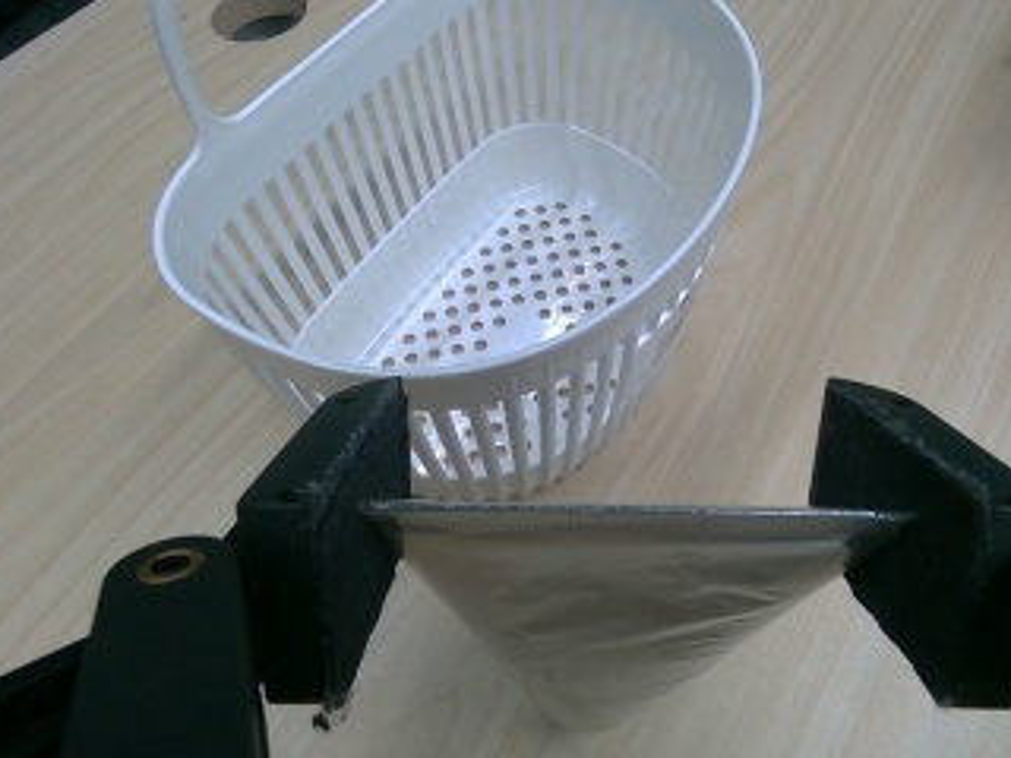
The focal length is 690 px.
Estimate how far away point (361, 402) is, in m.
0.092
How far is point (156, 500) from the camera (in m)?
0.229
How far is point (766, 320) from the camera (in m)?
0.258
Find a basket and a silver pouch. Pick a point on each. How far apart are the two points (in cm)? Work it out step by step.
Basket: pixel (437, 225), depth ≈ 25.7 cm
Silver pouch: pixel (611, 592), depth ≈ 7.7 cm
Gap in the image plane ≈ 9.5 cm
Depth gap = 25.7 − 7.7 = 18.0 cm
Straight-line distance = √(gap in the image plane² + depth gap²) = √(9.5² + 18.0²) = 20.4 cm
